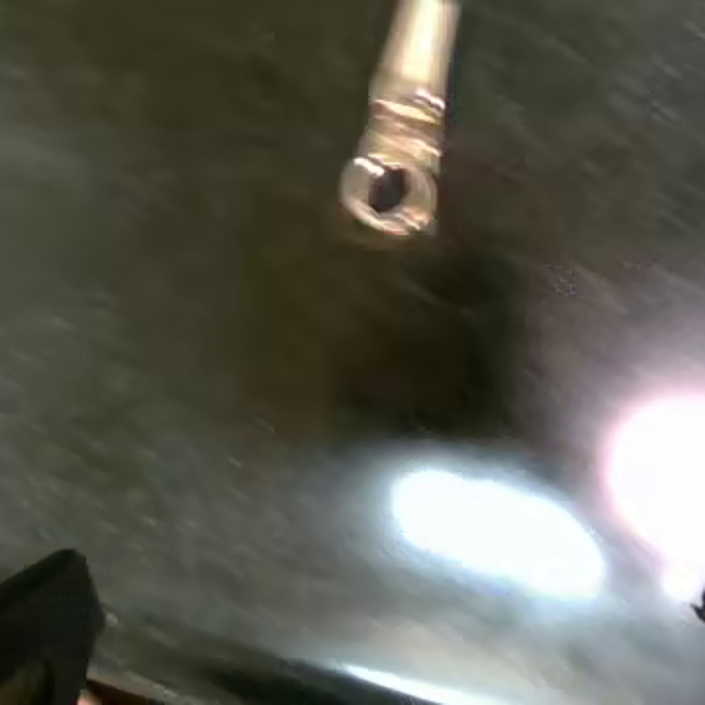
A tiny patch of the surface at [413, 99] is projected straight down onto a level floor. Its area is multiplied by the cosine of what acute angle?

1°.

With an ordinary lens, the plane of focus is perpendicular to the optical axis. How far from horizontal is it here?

12°.

